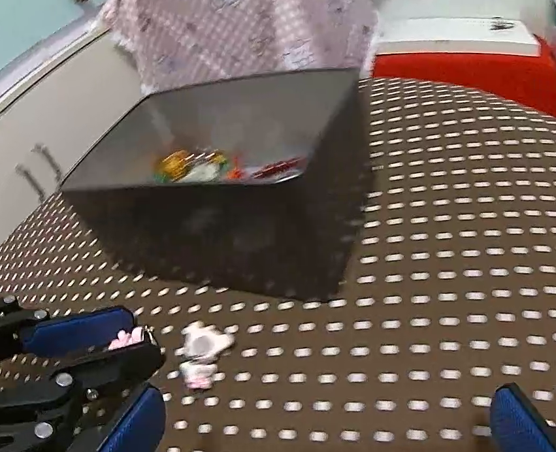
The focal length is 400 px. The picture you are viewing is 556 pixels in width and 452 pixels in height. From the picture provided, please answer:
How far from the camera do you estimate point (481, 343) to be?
0.450ft

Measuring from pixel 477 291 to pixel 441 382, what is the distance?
0.045 m

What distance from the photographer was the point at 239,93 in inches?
8.61

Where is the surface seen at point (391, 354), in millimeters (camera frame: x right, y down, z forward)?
(43, 49, 145)

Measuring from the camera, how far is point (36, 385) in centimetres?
12.7

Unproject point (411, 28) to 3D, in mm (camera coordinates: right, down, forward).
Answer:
(455, -727, 1276)

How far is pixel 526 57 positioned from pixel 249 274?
4.234 ft

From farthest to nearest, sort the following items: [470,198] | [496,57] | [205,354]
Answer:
[496,57]
[470,198]
[205,354]

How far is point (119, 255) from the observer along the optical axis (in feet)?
0.708

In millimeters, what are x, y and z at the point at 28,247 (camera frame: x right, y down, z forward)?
(-214, 11, 297)

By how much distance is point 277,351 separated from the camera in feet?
0.538

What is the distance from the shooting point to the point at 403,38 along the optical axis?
48.04 inches

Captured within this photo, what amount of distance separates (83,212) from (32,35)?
0.922 m

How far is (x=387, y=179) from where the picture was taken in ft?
0.720

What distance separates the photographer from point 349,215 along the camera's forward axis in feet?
0.589

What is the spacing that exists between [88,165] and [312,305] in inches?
5.70

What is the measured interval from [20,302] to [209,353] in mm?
177

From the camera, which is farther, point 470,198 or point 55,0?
point 55,0

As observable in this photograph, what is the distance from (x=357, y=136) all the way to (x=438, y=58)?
117.9 centimetres

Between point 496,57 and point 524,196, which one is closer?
point 524,196

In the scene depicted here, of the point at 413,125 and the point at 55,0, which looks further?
the point at 55,0

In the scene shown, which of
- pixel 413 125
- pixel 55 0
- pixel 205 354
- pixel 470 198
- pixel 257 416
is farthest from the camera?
pixel 55 0

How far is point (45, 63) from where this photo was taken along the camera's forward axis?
795 millimetres
